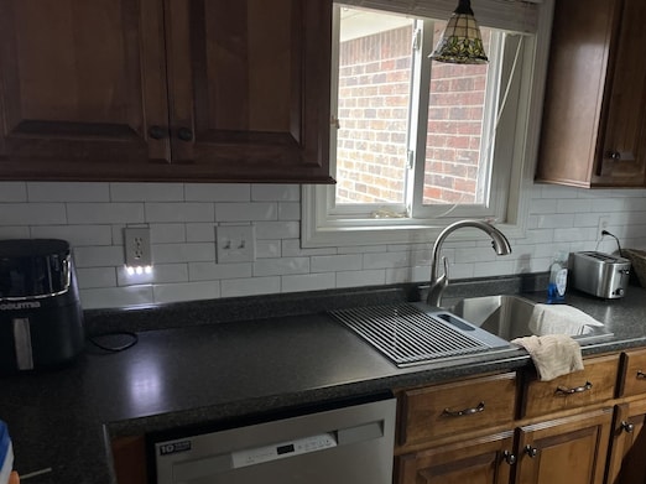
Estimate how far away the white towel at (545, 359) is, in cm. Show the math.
Endpoints: (511, 343), (579, 343)
Real size ≈ 20.0 cm
Size in the image = 579 - 511 = 68 px
Focal length ≈ 640 px
Depth = focal length * real size / size in the image = 640 * 20.0 / 68 = 188.2 cm
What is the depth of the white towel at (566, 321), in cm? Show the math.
Endpoints: (528, 323), (604, 326)
Real size ≈ 27.5 cm
Size in the image = sqrt((604 - 528)^2 + (326 - 323)^2) = 76 px
Depth = focal length * real size / size in the image = 640 * 27.5 / 76 = 231.6 cm
